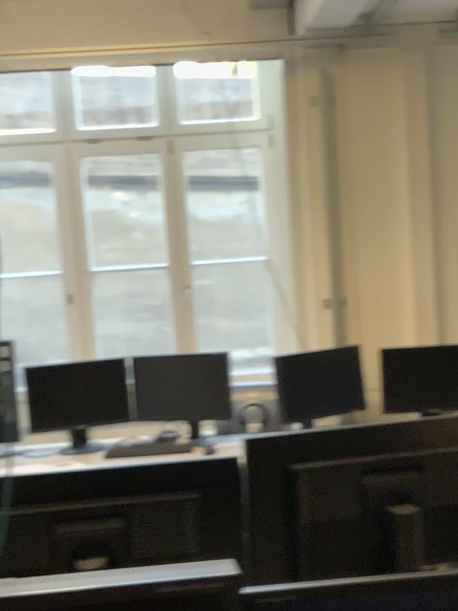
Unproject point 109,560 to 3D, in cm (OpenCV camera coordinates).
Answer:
(-20, 44, 150)

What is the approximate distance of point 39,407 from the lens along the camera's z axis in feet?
15.5

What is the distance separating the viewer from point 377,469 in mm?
1650

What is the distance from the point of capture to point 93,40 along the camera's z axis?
4.79 m

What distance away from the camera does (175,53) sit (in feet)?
15.7

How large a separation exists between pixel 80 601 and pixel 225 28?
431 cm

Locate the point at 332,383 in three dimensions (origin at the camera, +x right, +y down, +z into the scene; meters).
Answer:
(0.53, 0.40, 4.55)

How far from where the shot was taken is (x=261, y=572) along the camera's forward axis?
1579mm

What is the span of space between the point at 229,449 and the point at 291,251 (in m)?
3.47

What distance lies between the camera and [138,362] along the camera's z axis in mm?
4805

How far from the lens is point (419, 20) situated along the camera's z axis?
5.01 metres

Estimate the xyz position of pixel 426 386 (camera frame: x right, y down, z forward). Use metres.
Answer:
(1.05, 0.44, 4.72)

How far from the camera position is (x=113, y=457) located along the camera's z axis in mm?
1585

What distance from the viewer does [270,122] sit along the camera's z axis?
505cm
